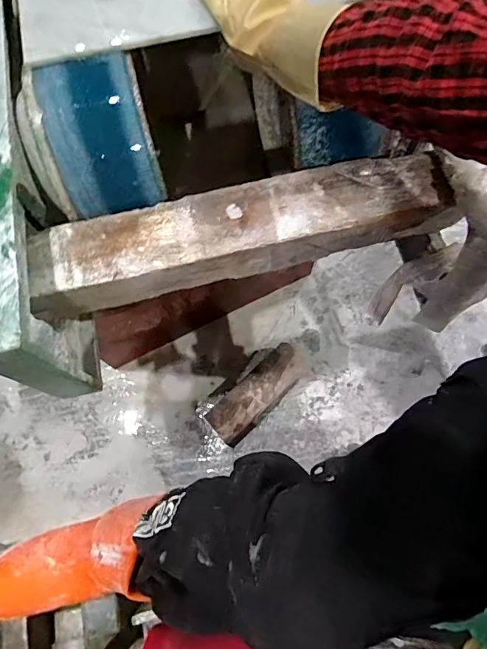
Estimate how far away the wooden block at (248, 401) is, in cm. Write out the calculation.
Edge pixels: (295, 348), (216, 434)
Physical span ≈ 29.4 cm
Span in the image = √((295 − 216)² + (434 − 348)²) = 117 px
Focal length ≈ 430 px
Depth = focal length × physical span / span in the image = 430 × 29.4 / 117 = 108.1 cm
